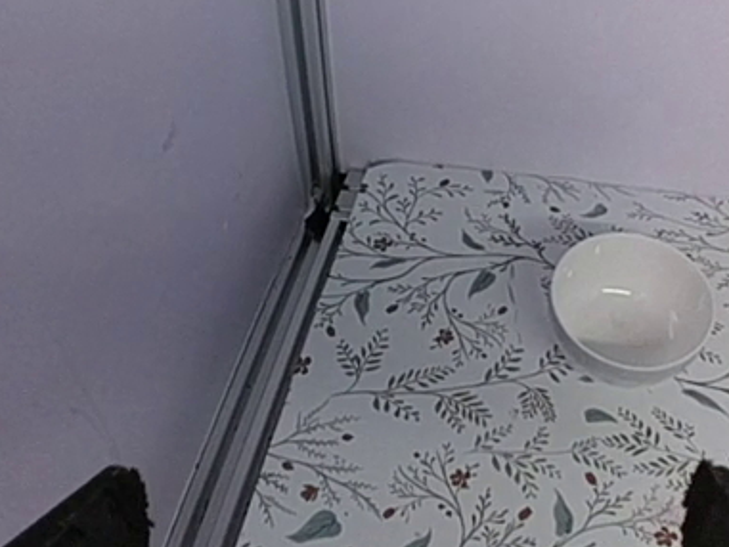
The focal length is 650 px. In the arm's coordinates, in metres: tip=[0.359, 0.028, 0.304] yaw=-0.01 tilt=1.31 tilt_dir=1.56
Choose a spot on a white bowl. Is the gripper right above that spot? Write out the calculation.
White bowl: pixel (630, 299)
Spot straight below the gripper: below the image
Error right in the image: about 0.157 m
Error up in the image: about 0.255 m
Image right, in the arm's axes = (cos(yaw), sin(yaw)) = (cos(-0.01), sin(-0.01)) = (1.000, -0.010)
Image up, in the arm's axes = (-sin(yaw), cos(yaw)) = (0.010, 1.000)
Move = error right * image right + error up * image up = 0.157 * (1.000, -0.010) + 0.255 * (0.010, 1.000) = (0.160, 0.253) m
Goal = tip + move = (0.359, 0.028) + (0.160, 0.253) = (0.519, 0.281) m
Distance to move = sqrt(0.160^2 + 0.253^2) = 0.299 m
Lined up (within 0.02 m)? 0.299 >= 0.02, so no
